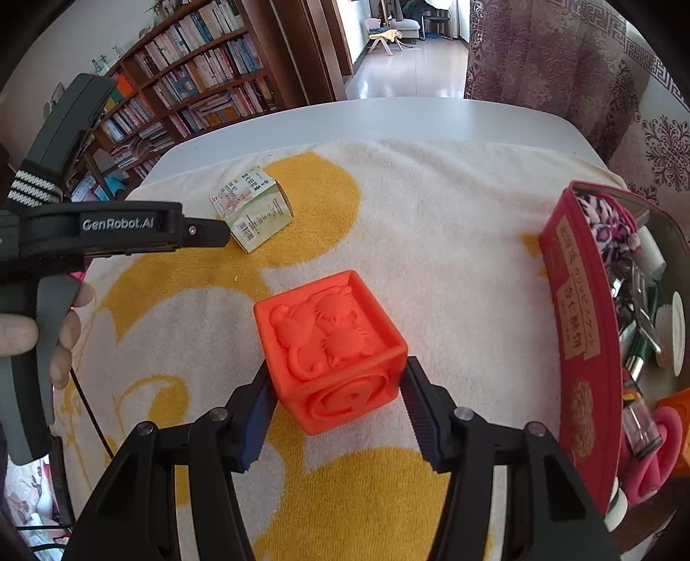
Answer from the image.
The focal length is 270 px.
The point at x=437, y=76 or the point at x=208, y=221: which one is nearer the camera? The point at x=208, y=221.
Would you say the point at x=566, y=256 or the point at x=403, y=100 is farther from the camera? The point at x=403, y=100.
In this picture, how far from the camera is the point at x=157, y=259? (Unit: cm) Approx. 24.4 centimetres.
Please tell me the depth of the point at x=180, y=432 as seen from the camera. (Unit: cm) Approx. 6.8 centimetres.
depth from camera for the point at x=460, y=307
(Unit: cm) Approx. 15.6 centimetres.
